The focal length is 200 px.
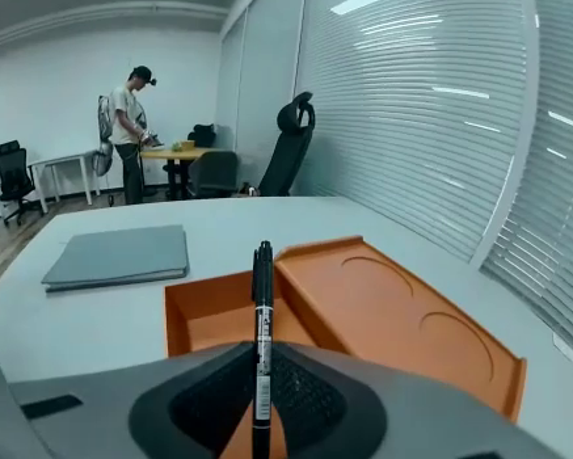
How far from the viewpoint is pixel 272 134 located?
1362 mm

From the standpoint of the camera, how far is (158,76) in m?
2.205

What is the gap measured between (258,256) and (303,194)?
1.028 metres

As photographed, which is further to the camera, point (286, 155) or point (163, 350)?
point (286, 155)

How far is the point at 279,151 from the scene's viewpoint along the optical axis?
0.977 m

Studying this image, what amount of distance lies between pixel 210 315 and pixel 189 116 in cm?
341.8

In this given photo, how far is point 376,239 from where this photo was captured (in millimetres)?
496

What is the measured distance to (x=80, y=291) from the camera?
0.575 ft

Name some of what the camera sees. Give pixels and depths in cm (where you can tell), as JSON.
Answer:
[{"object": "person", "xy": [125, 126]}, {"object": "black pen", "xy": [261, 342], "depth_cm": 10.5}]

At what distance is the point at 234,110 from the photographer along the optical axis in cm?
202.7

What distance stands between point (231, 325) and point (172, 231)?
232 mm

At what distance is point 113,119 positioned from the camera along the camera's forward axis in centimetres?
134.7

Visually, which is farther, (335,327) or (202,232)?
(202,232)

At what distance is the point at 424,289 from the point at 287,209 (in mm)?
434

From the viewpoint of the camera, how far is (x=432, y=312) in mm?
170

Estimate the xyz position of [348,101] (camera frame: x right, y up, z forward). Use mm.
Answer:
(277, 555, 783)

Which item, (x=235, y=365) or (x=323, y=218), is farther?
(x=323, y=218)

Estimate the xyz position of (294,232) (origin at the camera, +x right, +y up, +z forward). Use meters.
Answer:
(0.018, -0.007, 0.447)
